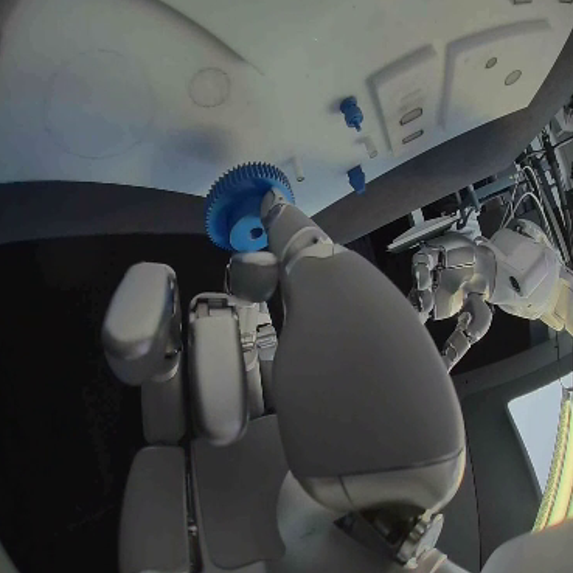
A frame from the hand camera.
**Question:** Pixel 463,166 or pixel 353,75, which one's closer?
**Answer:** pixel 353,75

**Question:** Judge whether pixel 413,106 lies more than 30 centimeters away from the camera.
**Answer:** nope

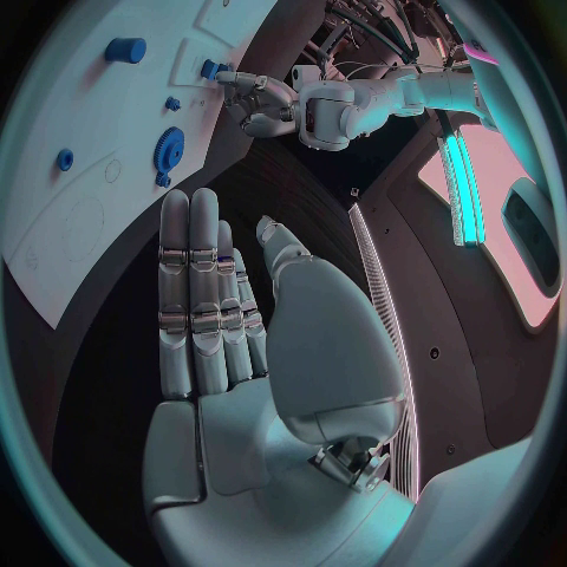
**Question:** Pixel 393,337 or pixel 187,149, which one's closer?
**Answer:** pixel 187,149

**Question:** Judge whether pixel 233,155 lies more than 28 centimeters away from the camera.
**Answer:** yep

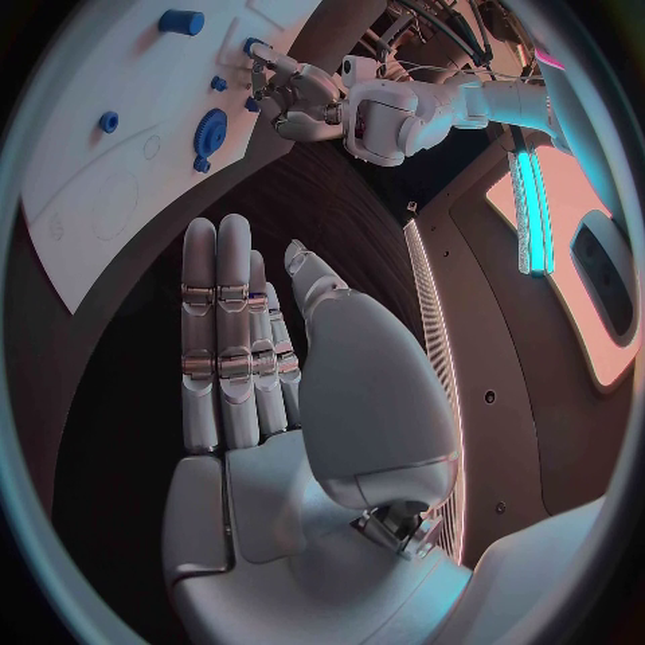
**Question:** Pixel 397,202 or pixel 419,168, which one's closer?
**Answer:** pixel 419,168

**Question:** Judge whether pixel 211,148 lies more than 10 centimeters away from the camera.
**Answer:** yep

